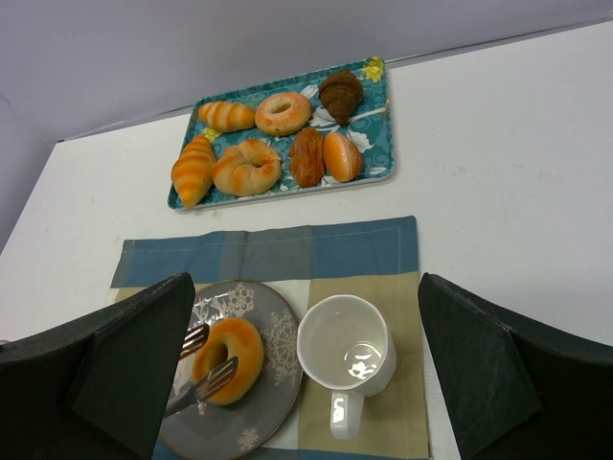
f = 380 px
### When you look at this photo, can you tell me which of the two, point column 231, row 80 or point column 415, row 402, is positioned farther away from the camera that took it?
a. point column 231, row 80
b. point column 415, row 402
a

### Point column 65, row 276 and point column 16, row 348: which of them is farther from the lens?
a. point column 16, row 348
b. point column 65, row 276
b

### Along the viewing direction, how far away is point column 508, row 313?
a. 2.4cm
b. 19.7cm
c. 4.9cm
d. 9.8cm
d

